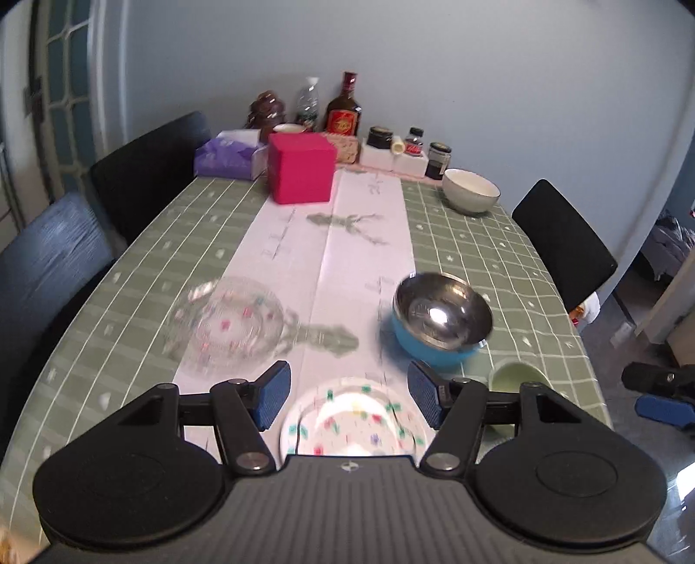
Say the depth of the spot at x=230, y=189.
64.2 cm.
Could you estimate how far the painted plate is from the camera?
31.9 cm.
